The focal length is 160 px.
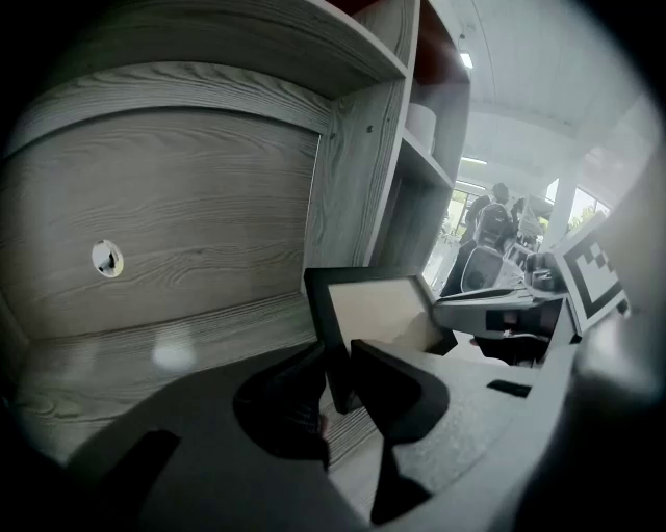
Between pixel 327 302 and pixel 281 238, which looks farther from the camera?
pixel 281 238

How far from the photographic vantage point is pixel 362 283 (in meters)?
0.136

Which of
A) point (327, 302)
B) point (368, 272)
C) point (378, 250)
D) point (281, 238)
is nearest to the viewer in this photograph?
point (327, 302)

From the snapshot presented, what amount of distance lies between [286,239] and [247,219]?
70 mm

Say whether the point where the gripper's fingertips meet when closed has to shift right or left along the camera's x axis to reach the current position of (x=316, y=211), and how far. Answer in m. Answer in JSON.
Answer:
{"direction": "left", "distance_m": 0.033}

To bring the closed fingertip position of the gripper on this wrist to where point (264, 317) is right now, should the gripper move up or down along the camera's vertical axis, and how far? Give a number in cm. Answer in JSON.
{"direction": "down", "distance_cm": 3.1}

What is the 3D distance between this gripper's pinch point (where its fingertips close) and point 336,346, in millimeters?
9

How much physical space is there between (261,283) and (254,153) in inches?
7.76

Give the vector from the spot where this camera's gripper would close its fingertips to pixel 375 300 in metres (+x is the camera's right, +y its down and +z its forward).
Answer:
(0.028, -0.022, 0.023)

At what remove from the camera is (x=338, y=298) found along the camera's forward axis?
0.123 m

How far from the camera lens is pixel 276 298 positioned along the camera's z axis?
27.8 centimetres

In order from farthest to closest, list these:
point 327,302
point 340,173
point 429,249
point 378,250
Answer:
point 378,250, point 429,249, point 340,173, point 327,302

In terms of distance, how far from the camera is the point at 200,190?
14.3cm

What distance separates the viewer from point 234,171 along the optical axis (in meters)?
0.159

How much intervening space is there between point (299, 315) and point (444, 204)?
375 millimetres

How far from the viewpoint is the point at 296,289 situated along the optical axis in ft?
1.006

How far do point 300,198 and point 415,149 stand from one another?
0.172m

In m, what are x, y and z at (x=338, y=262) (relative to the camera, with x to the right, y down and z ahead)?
(0.007, -0.003, 0.207)

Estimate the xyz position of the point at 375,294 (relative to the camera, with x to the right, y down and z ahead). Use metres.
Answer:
(0.037, 0.026, 0.135)

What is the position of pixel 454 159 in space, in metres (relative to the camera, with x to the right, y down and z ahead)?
(0.258, -0.227, 0.249)

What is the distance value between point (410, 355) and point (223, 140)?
0.262 metres

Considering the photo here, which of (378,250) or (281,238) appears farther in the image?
(378,250)

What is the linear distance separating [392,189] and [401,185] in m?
0.033

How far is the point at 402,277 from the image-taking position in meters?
0.155

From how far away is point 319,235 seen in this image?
23.1cm

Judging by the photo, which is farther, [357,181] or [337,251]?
[337,251]

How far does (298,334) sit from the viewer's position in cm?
22.0
